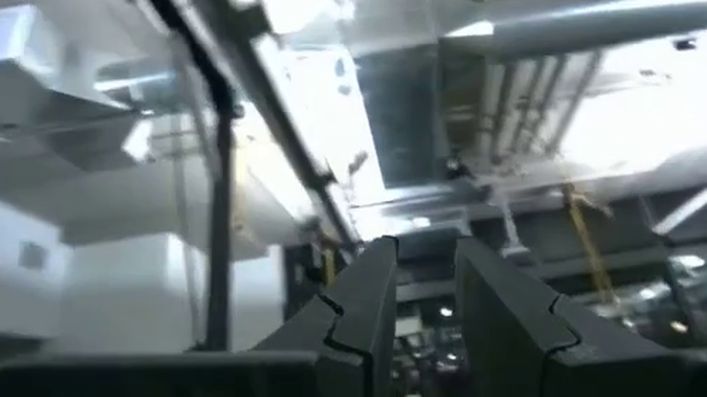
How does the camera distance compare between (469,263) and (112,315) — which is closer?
(469,263)

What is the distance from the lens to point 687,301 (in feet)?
12.044

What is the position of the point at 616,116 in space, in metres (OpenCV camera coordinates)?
(1.800, -0.557, 2.996)

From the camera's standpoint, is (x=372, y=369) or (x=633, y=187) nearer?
(x=372, y=369)

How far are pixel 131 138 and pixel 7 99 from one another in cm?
59.7

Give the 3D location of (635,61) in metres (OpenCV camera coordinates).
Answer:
(1.651, -0.802, 2.545)

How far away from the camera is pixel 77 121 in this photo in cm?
267.4

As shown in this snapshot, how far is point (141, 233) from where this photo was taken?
3.604 m

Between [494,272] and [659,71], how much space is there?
3213mm

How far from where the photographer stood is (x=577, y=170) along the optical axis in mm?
3582

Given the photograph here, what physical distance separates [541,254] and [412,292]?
1247mm

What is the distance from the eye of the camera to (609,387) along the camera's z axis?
0.145ft

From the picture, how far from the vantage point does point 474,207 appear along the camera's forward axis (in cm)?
390.3

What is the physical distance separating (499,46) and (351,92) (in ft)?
2.604

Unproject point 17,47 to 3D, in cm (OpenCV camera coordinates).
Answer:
(-155.7, -70.6, 224.2)

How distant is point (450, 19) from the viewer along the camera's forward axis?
2083mm

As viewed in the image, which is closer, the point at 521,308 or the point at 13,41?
the point at 521,308

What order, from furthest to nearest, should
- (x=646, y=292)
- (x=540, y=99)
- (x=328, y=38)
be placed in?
(x=646, y=292) → (x=540, y=99) → (x=328, y=38)

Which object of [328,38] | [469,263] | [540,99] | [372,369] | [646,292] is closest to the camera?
[372,369]

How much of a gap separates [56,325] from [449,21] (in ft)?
11.041

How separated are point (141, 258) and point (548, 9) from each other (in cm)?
317.8

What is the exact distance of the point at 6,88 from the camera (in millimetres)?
2414

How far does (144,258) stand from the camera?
3549mm
